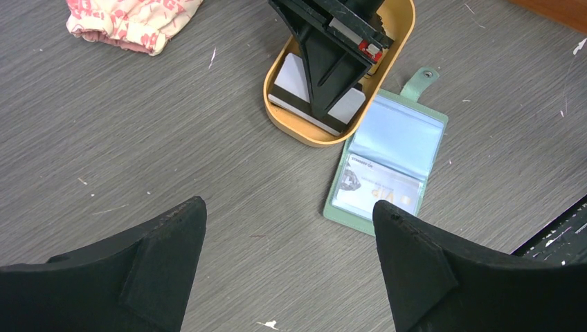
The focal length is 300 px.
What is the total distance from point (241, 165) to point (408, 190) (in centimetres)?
18.5

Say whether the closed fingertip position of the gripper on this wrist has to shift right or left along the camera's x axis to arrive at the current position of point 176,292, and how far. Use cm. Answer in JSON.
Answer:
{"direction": "left", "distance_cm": 4.1}

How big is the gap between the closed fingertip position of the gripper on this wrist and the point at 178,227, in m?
0.056

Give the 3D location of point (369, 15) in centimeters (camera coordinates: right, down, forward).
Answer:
(5.9, -11.9, 23.2)

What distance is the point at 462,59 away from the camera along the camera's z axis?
0.353 meters

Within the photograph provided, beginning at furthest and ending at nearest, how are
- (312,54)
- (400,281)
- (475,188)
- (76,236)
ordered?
1. (475,188)
2. (76,236)
3. (312,54)
4. (400,281)

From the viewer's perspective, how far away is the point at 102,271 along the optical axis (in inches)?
2.66

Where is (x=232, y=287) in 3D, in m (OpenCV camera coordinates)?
(-0.063, 0.126, 0.313)

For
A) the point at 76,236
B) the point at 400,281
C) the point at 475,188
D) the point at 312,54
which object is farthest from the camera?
the point at 475,188

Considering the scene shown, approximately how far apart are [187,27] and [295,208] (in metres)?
0.230

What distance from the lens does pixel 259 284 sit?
316 mm

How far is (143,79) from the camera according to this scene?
1.042 ft

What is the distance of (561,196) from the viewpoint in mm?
354

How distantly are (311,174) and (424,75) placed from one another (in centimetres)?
15.8

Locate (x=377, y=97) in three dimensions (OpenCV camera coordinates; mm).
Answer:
(94, -79, 333)

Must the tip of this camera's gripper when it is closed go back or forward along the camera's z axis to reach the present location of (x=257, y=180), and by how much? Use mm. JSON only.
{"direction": "forward", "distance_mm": 173}

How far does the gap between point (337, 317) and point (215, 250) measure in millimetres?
150

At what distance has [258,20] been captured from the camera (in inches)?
13.11

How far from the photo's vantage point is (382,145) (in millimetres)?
327

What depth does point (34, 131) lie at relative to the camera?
0.305 meters

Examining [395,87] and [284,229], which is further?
[395,87]

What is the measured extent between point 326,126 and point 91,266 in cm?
27.0

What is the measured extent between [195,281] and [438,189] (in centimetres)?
28.5

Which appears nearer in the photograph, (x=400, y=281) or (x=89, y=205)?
(x=400, y=281)

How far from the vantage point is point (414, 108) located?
13.25 inches

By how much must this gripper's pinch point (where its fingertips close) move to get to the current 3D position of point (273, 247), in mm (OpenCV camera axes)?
(-18, 67, 170)

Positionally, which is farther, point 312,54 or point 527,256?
point 527,256
